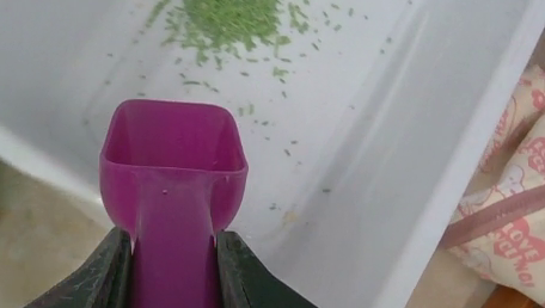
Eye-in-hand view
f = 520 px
Q: I'm trying to figure out if the spot at pixel (476, 112) or the spot at pixel (13, 148) is closer to the camera. Which?
A: From the camera's viewpoint, the closer of the spot at pixel (476, 112) and the spot at pixel (13, 148) is the spot at pixel (13, 148).
Q: Estimate the camera's range to the spot at pixel (190, 282).
A: Looking through the camera, the spot at pixel (190, 282) is about 12.2 centimeters away.
Q: The spot at pixel (350, 242) or the spot at pixel (439, 73), farther from camera?
A: From the camera's viewpoint, the farther of the spot at pixel (350, 242) and the spot at pixel (439, 73) is the spot at pixel (439, 73).
Q: What is the true 3D distance from the spot at pixel (43, 57) to the spot at pixel (53, 130)?
A: Between the spot at pixel (43, 57) and the spot at pixel (53, 130), the distance is 6.7 centimeters.
Q: What's the depth of the spot at pixel (43, 57) in this frame?
A: The estimated depth of the spot at pixel (43, 57) from the camera is 37.6 centimeters.
Q: What's the range from the camera to the spot at pixel (53, 130)?
A: The spot at pixel (53, 130) sits 41.4 centimeters from the camera.
Q: Please give distance of the spot at pixel (350, 242) from the spot at pixel (13, 148).
A: The segment joining the spot at pixel (350, 242) and the spot at pixel (13, 148) has a length of 23.4 centimeters.
